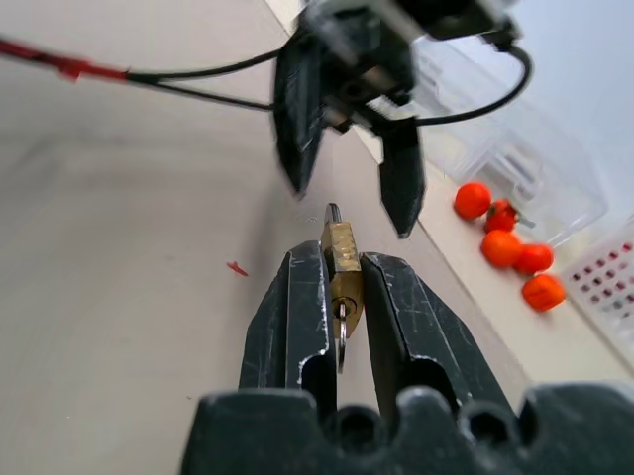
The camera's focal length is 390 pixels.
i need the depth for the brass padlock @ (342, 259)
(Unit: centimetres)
9.4cm from the camera.
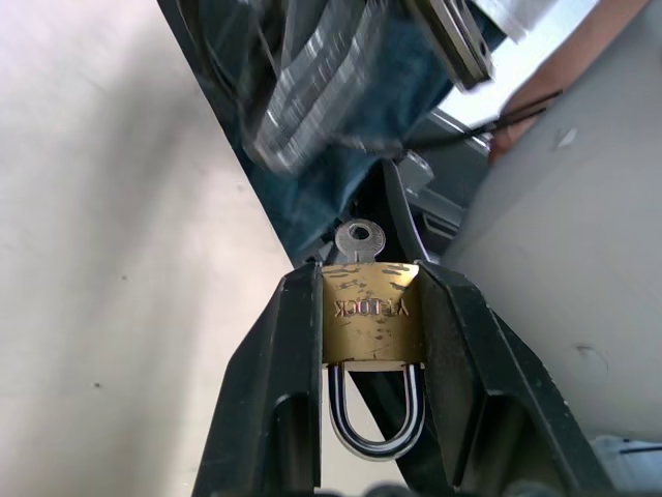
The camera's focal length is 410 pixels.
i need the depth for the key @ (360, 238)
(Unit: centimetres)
11.1cm from the camera.
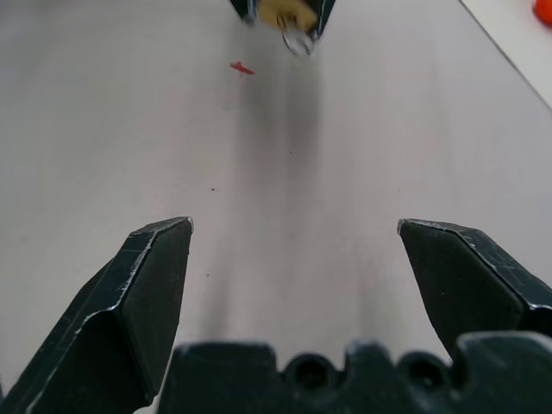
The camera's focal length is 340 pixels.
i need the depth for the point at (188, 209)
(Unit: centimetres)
17.4cm from the camera.
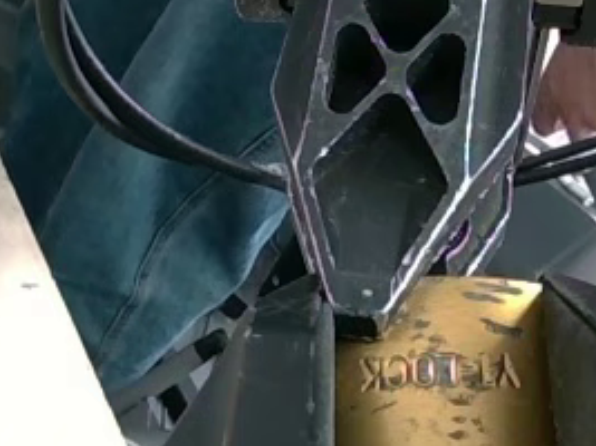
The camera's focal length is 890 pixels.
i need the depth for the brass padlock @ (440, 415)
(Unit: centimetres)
8.7cm from the camera.
